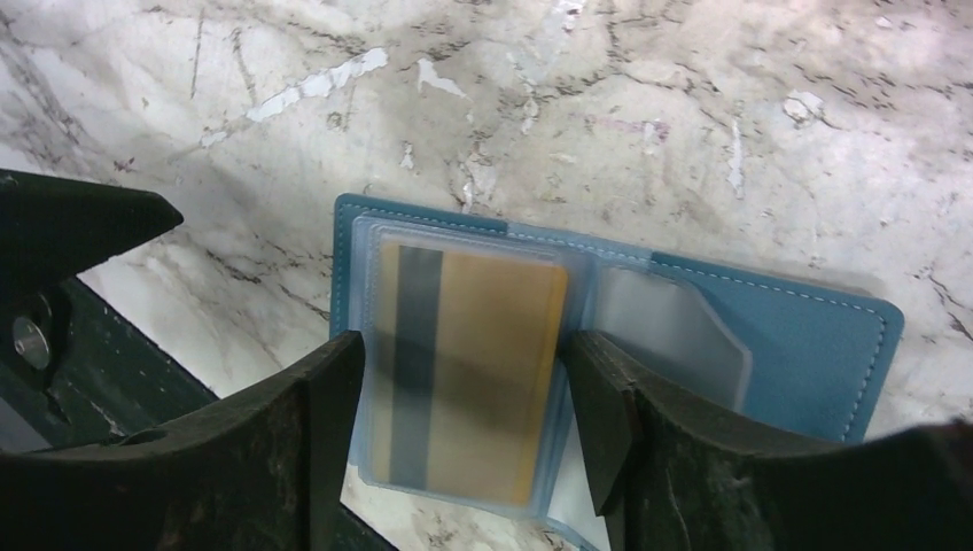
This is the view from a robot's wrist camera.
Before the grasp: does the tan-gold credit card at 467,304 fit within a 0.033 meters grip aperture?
no
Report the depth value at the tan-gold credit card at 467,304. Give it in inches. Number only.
5.6
